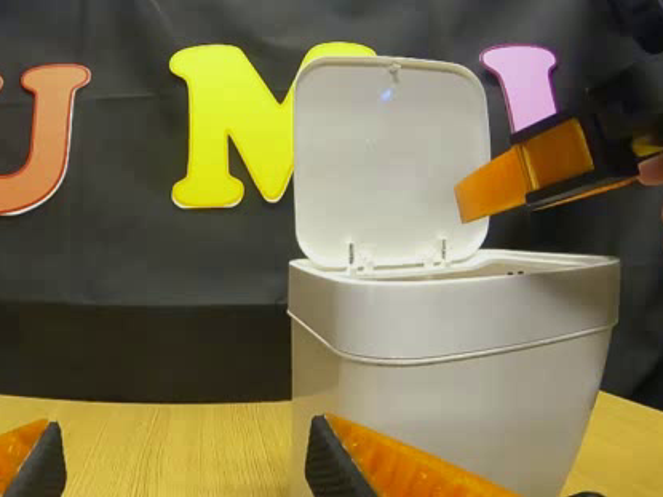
The scene depth at the white desktop bin near (454, 379) is 242 mm.
The nearer to the camera, of pixel (524, 24) and pixel (99, 155), is pixel (99, 155).
Going straight from pixel (96, 494) to the white desktop bin near (454, 379) covers 385 mm.
Relative to the camera, pixel (551, 422) sits at a depth of 271 mm.
Pixel (99, 155) and pixel (524, 24) are 826 mm apart.
Of the pair pixel (26, 34) and pixel (96, 494), the one farther out is pixel (26, 34).
The distance from the camera to pixel (91, 235) is 693 mm.
Along the camera's viewing axis, pixel (366, 234) is 427 mm out.
